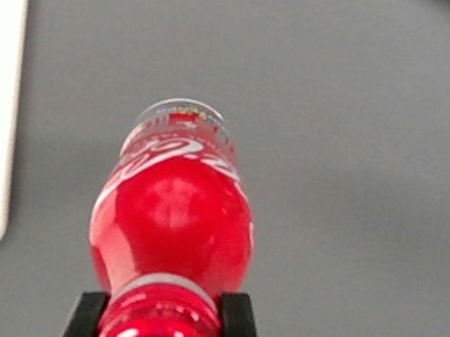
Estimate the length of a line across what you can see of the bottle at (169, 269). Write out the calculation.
True span ≈ 4.3 cm
Edges: (96, 269), (247, 269)
Span in pixels = 247 - 96 = 151 px
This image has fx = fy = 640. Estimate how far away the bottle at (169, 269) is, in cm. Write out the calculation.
Depth = focal length · true span / span in pixels = 640 · 4.3 / 151 = 18.2 cm
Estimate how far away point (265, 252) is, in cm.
55.3
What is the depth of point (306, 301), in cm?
55.9
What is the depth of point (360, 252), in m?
0.55
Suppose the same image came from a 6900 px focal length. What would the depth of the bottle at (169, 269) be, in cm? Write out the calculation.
Depth = focal length · true span / span in pixels = 6900 · 4.3 / 151 = 196.5 cm
